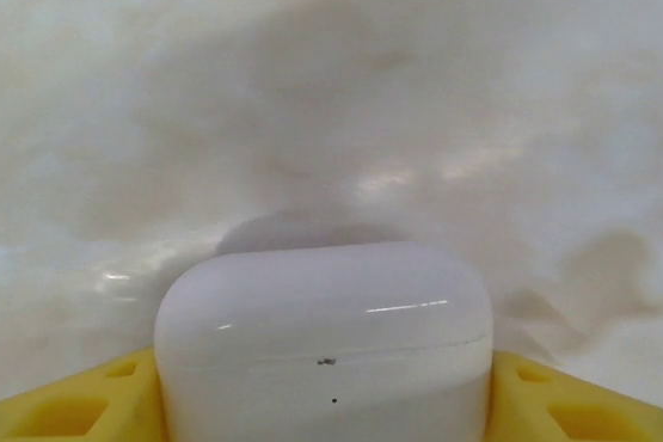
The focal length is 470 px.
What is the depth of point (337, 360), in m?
0.075
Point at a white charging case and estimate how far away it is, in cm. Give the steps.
Location: (327, 367)
Edge pixels: (161, 379), (491, 355)
Apparent span = sqrt((491 - 161)**2 + (379 - 355)**2) = 331 px
True span ~ 5.5 cm
Distance from the camera = focal length * true span / apparent span = 470 * 5.5 / 331 = 7.8 cm
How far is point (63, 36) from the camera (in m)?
0.105
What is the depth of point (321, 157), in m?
0.111
